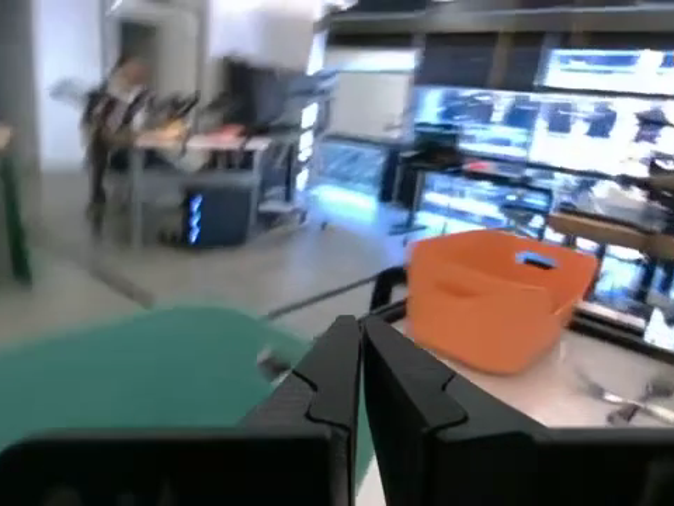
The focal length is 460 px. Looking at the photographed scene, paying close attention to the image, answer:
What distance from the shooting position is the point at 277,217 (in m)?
4.528

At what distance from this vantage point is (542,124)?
3784 millimetres

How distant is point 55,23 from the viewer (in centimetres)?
358.4

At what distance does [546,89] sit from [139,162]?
333.1 centimetres

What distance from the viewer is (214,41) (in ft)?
13.247

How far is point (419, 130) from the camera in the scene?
14.410 feet

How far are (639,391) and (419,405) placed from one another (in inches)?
22.81

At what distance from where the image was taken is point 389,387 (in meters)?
0.078

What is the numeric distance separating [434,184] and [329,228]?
116.0 centimetres

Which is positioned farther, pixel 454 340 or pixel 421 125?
pixel 421 125

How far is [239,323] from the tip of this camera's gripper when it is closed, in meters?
0.251

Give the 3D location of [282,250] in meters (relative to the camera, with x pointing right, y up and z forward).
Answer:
(-0.483, 0.018, 4.019)

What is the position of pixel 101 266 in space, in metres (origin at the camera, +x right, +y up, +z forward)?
(-1.694, -0.096, 3.186)

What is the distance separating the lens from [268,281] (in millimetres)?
3224

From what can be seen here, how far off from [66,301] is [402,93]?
3424mm

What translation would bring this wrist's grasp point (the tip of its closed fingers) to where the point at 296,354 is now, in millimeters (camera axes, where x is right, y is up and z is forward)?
(-34, -52, 211)

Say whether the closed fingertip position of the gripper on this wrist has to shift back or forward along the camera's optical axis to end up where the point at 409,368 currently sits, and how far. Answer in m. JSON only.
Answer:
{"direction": "back", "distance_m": 0.033}

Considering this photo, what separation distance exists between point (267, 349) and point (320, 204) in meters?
4.708

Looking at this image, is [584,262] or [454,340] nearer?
[454,340]

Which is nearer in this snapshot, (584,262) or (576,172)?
(584,262)

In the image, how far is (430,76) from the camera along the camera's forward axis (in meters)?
4.278

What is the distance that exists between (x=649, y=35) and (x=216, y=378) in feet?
13.614

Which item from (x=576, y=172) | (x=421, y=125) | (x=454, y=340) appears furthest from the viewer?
(x=421, y=125)

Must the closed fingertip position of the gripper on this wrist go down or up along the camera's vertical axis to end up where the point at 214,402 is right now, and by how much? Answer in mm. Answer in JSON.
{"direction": "down", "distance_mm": 98}

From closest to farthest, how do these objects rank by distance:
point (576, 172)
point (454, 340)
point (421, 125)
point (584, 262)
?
point (454, 340), point (584, 262), point (576, 172), point (421, 125)

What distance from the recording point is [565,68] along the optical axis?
12.016 feet

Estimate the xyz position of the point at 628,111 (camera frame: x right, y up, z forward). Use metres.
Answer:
(2.155, 1.045, 3.445)
